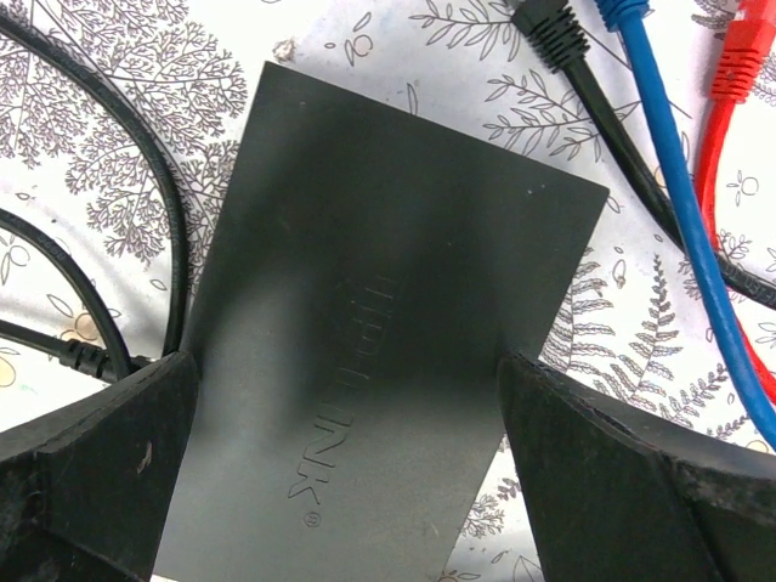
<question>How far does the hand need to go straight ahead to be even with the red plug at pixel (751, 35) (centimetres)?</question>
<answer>7.1 cm</answer>
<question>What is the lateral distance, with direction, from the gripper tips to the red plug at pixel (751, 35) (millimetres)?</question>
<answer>Right: 115 mm</answer>
